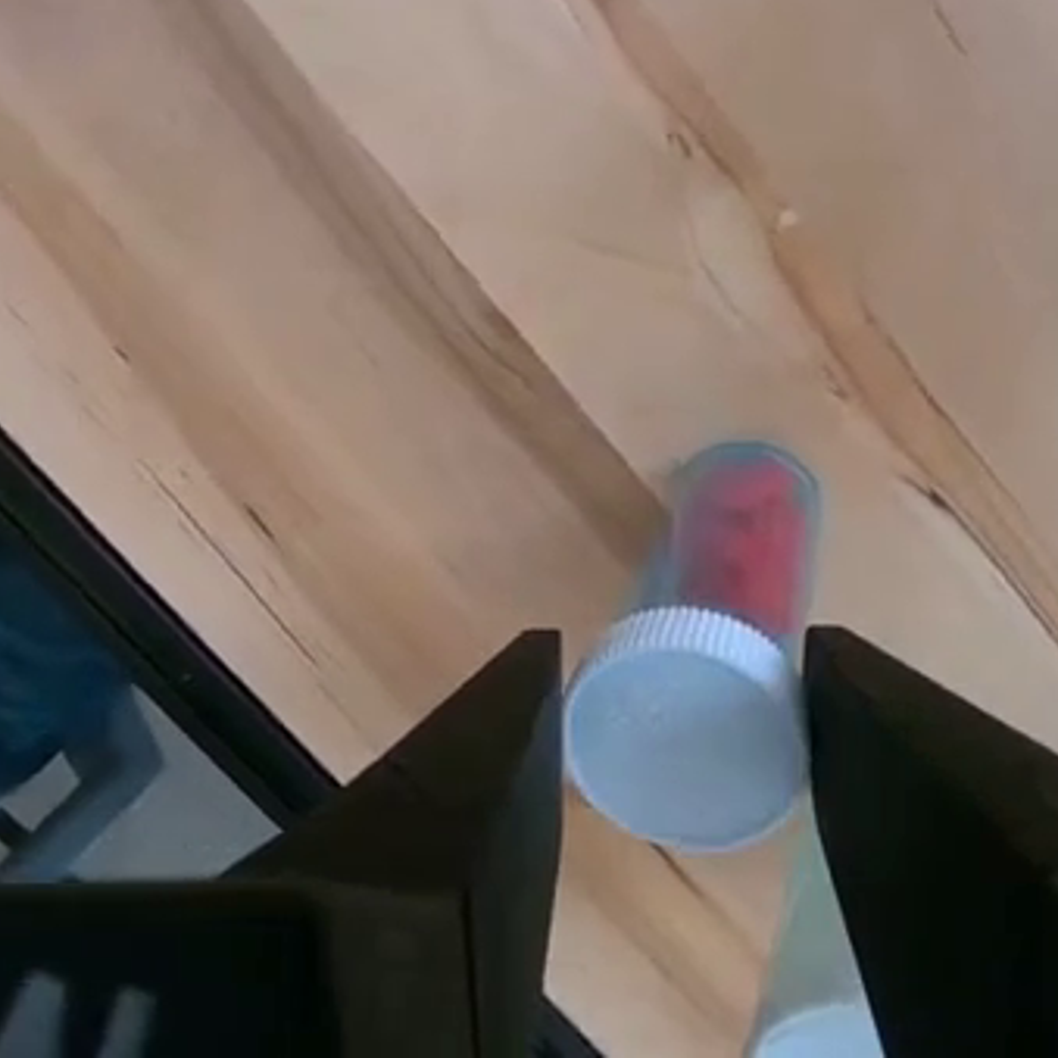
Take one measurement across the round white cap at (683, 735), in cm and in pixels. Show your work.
Real span ~ 2.6 cm
Edges: (671, 606), (695, 849)
Span in pixels = sqrt((695 - 671)**2 + (849 - 606)**2) = 244 px
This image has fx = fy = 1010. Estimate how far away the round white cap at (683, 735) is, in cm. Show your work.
Distance = focal length * real span / span in pixels = 1010 * 2.6 / 244 = 10.8 cm
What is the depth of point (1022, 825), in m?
0.064
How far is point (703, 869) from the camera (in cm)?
18.7
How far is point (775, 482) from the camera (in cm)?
14.2
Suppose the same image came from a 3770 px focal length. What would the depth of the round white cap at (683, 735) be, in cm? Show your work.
Distance = focal length * real span / span in pixels = 3770 * 2.6 / 244 = 40.2 cm
